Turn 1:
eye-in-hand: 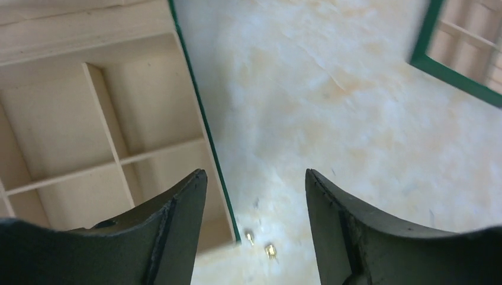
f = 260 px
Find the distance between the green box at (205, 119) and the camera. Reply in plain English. The distance between the lens and the green box at (205, 119) is 7.6 in.
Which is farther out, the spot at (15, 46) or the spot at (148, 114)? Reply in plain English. Of the spot at (15, 46) and the spot at (148, 114), the one with the larger depth is the spot at (148, 114).
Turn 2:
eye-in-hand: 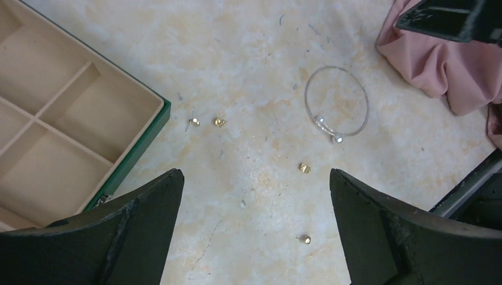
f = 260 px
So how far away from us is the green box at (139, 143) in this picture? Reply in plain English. In this image, the depth of the green box at (139, 143) is roughly 8.8 in.
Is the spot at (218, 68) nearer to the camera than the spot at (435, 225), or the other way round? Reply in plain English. Of the spot at (435, 225) and the spot at (218, 68), the shallower in depth is the spot at (435, 225).
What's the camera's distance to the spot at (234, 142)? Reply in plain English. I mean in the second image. The distance from the camera to the spot at (234, 142) comes out to 12.3 in.
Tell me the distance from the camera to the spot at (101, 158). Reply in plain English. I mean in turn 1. The distance from the camera to the spot at (101, 158) comes out to 8.8 in.
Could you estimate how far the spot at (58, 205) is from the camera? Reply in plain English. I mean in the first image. Relative to the camera, the spot at (58, 205) sits at a depth of 8.6 in.
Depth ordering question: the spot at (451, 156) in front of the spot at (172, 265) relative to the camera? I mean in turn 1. no
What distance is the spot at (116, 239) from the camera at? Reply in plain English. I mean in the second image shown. Seen from the camera, the spot at (116, 239) lies at a depth of 3.1 in.
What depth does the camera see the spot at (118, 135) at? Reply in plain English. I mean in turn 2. The scene depth at the spot at (118, 135) is 10.5 in.
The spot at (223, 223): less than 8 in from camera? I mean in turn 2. no
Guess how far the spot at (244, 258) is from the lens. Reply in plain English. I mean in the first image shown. The picture puts the spot at (244, 258) at a depth of 10.4 in.
